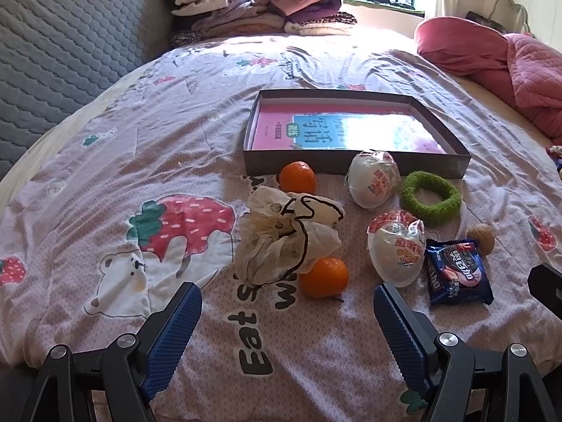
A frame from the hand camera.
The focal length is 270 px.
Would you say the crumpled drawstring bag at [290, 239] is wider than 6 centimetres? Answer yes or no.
Yes
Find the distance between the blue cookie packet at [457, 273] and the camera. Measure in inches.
Close to 7.4 inches.
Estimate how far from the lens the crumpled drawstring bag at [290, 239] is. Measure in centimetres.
It's 18.6 centimetres away.
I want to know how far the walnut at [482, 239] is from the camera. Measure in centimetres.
21.4 centimetres from the camera.
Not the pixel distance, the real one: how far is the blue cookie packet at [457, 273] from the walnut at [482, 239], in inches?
My estimate is 2.4 inches.
